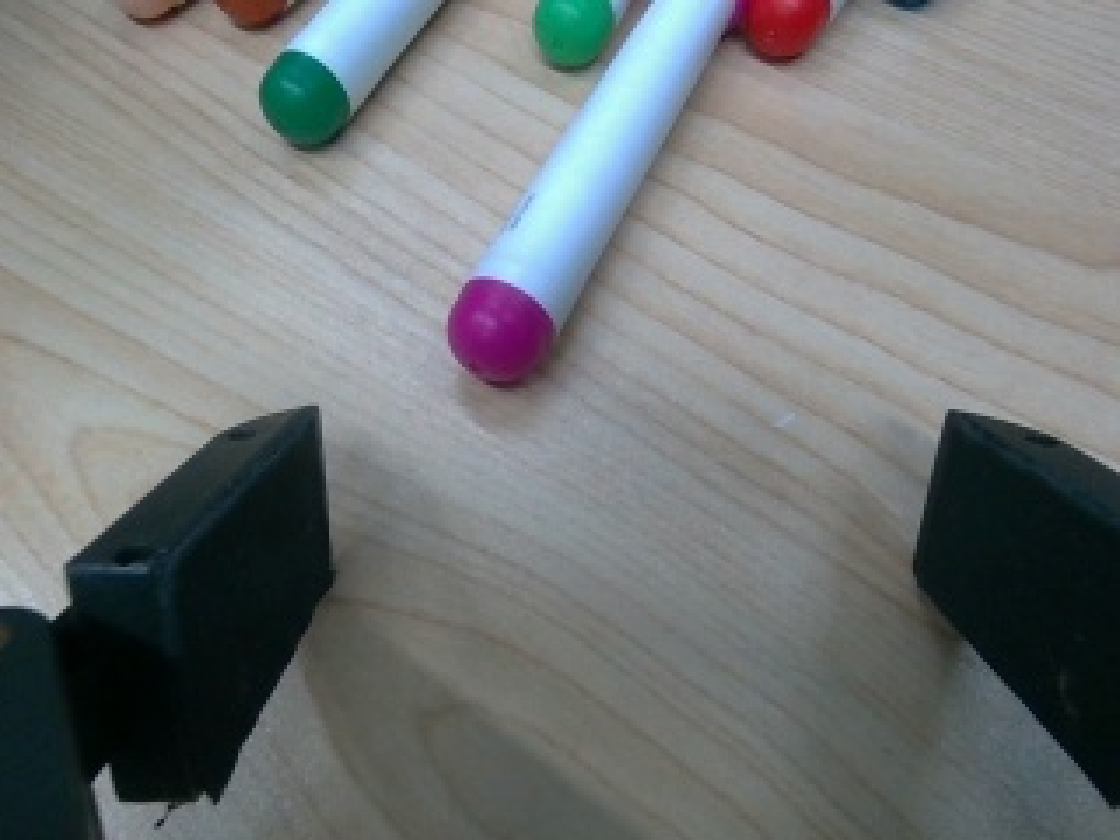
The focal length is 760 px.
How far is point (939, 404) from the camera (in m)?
0.114
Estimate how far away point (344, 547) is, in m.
0.105
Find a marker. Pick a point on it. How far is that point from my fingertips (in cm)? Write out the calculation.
Where the fingertips would meet: pixel (608, 463), depth ≈ 11.2 cm
Marker: pixel (509, 313), depth ≈ 10.8 cm
Forward = object depth - fingertip depth = 10.8 - 11.2 = -0.4 cm
Right of the fingertips ≈ -1.4 cm
Down from the fingertips ≈ -2.1 cm
Total distance = sqrt(forward^2 + right^2 + down^2) = sqrt((-0.4)^2 + (-1.4)^2 + (-2.1)^2) = 2.6 cm
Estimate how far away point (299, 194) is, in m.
0.135
